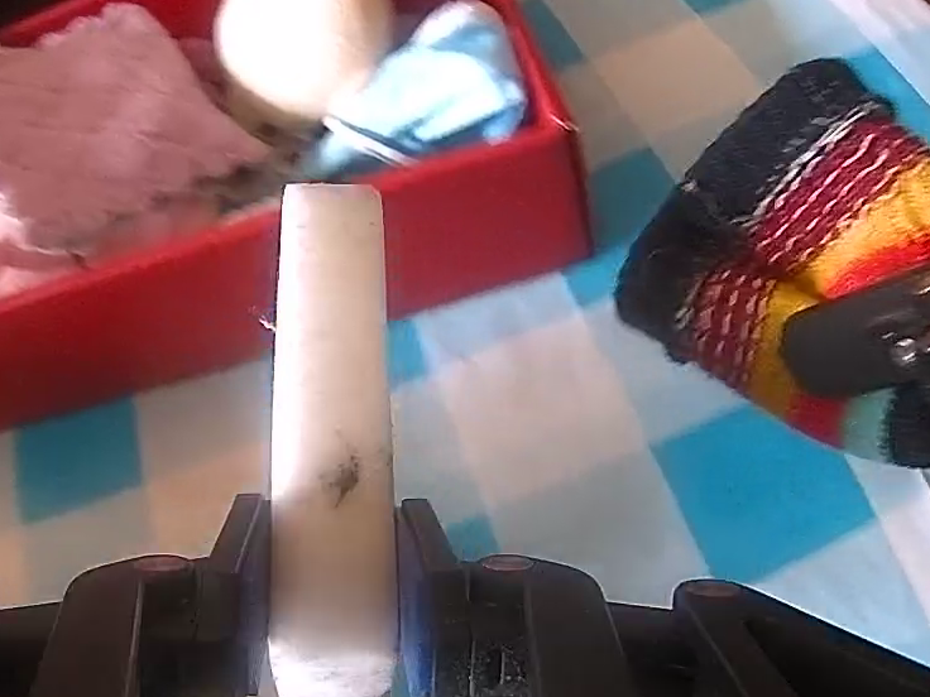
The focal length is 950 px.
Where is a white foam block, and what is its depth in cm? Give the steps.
Location: (330, 388)
Opposite edges: (269, 460), (392, 459)
Apparent size = sqrt((392 - 269)**2 + (460 - 459)**2) = 123 px
True size ~ 2.0 cm
Distance from the camera = focal length * true size / apparent size = 950 * 2.0 / 123 = 15.4 cm
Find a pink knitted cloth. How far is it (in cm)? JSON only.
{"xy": [77, 123], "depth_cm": 33.9}
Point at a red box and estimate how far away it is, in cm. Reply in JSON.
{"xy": [216, 312], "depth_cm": 33.1}
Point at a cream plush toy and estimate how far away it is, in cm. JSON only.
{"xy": [305, 9], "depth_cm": 33.3}
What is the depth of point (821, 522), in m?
0.258
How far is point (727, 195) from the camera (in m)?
0.188
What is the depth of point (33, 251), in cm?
31.2
